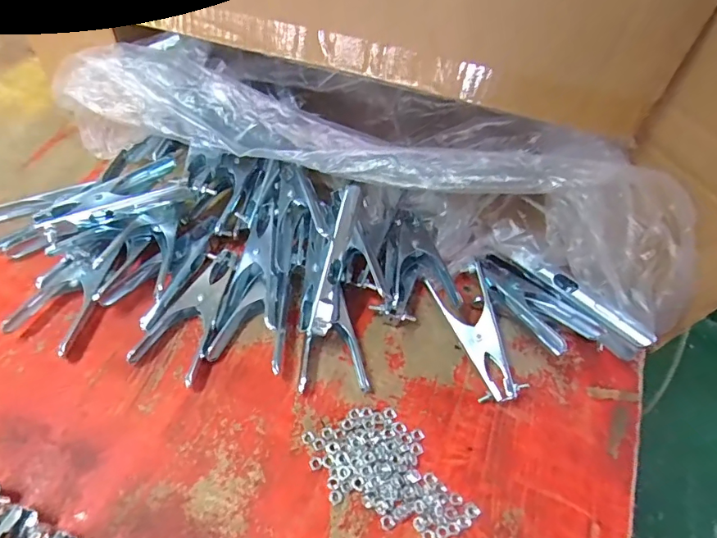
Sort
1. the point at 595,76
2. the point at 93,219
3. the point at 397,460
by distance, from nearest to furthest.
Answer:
the point at 595,76 < the point at 397,460 < the point at 93,219

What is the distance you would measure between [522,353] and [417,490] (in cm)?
17.2

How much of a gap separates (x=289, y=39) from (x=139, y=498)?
14.63 inches

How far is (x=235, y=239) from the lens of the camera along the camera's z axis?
1.574 ft

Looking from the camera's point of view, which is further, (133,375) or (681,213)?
(133,375)

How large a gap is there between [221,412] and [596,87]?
14.78 inches

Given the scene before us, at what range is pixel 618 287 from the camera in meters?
0.411

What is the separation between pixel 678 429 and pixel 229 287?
1.453 meters

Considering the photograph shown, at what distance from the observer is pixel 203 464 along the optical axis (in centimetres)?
36.2

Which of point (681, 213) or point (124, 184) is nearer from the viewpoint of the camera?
point (681, 213)

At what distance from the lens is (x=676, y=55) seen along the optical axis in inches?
12.53

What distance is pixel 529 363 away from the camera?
45.9 cm

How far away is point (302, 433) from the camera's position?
387 mm

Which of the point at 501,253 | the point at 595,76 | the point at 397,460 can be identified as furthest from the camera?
the point at 501,253

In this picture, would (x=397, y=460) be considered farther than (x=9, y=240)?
No

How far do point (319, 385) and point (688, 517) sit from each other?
1309mm

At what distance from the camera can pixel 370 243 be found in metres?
0.460

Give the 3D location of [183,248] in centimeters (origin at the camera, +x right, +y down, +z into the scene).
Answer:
(-17.5, -2.1, 45.3)

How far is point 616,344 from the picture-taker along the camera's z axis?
450 mm

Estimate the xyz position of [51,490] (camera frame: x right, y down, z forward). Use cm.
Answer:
(-23.2, 16.6, 33.7)

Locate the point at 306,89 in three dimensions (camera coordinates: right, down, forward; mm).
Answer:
(-56, -189, 492)

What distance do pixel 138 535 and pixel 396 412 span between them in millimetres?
218

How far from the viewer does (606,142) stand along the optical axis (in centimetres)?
36.7
